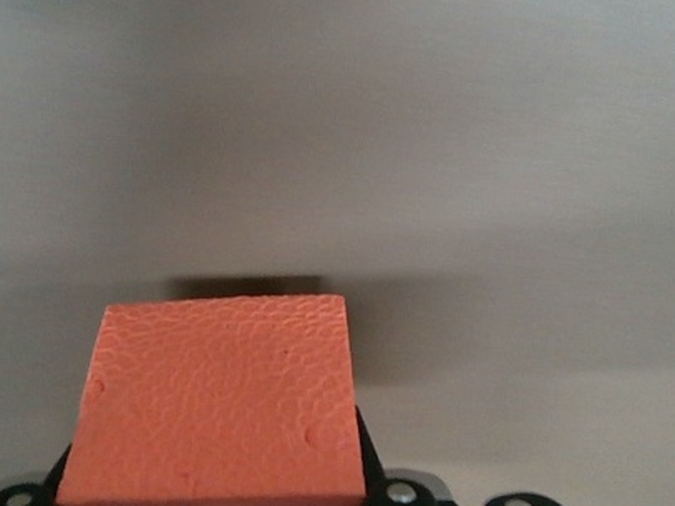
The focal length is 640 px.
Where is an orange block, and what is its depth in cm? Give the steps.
Position in the image: (211, 480)
Edges: (73, 445), (359, 445)
Size in pixels = 359 - 73 = 286 px
True size ~ 5.4 cm
Depth = focal length * true size / size in pixels = 640 * 5.4 / 286 = 12.1 cm
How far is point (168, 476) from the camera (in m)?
0.115
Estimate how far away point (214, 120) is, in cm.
15.4
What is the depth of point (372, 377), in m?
0.180
